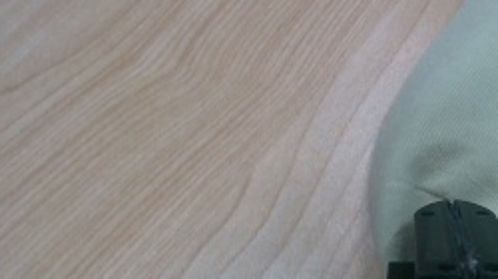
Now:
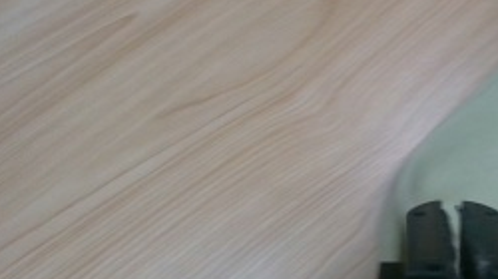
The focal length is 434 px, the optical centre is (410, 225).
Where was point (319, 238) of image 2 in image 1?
[183, 230]
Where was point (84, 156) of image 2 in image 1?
out of view
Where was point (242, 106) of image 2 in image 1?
[71, 84]
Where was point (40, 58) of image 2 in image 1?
out of view
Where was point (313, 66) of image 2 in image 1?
[161, 18]
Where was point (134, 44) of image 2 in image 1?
out of view
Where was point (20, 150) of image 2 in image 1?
out of view
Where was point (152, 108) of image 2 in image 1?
out of view
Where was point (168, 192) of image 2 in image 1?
out of view
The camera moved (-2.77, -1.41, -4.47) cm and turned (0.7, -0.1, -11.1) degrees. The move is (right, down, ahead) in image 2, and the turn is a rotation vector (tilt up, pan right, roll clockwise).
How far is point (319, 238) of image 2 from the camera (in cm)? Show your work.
Match in image 1: (183, 230)
Lens distortion: small
With the camera's turn undone = (183, 230) rotated by (-0.7, 0.1, 11.1) degrees = (187, 192)
Shift in x = 187 - 319 = -132 px
Pixels from centre = 187 - 410 = -223 px
Depth = (focal length × move right - pixels from centre × move ahead) / shift = (434 × (-2.77) - (-223) × (-4.47)) / (-132) = (-1202.18 - 996.81) / (-132) = -2198.99 / (-132) = 16.7 cm
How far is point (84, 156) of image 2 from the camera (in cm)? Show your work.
Match in image 1: out of view, so can't triangulate
Estimated depth ≈ 17.8 cm
